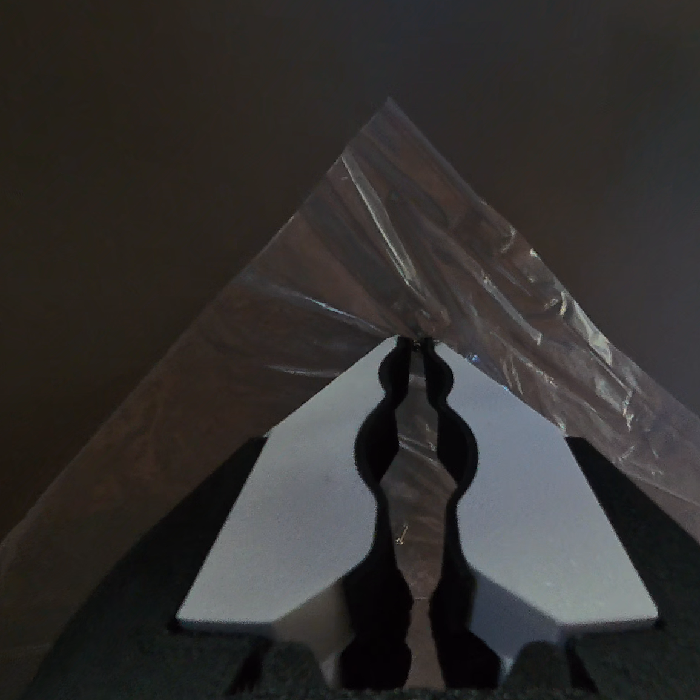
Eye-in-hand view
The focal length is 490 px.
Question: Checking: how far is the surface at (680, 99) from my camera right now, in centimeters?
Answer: 13.1 cm.

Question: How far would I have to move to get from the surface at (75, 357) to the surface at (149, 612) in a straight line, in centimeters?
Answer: 11.4 cm.

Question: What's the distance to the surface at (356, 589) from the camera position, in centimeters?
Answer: 6.6 cm.

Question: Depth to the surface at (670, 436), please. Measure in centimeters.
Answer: 14.9 cm.

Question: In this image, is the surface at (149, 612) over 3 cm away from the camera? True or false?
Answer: True.

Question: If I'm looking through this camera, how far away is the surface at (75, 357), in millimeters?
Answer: 162 mm.

